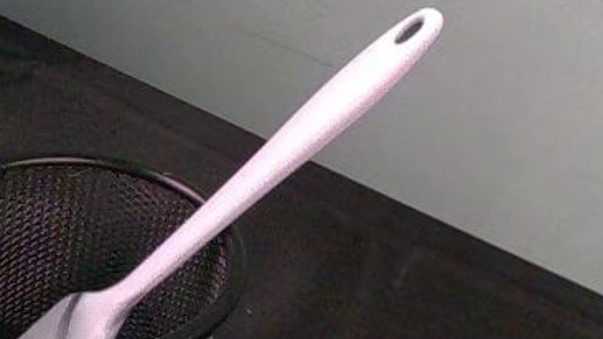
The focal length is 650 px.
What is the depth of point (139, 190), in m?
0.21
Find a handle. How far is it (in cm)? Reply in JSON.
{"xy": [386, 60], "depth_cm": 18.5}
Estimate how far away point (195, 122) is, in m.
0.44
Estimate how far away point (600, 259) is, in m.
0.75
